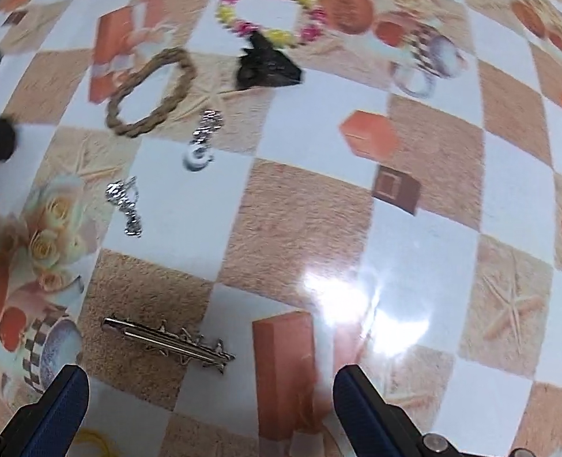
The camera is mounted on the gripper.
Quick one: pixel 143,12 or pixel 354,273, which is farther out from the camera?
pixel 143,12
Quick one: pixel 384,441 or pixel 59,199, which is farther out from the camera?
pixel 59,199
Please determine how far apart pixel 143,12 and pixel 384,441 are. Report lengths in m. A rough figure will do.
0.28 metres
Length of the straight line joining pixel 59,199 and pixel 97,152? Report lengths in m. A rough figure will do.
0.04 metres
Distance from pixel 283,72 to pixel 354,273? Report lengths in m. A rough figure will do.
0.11 metres
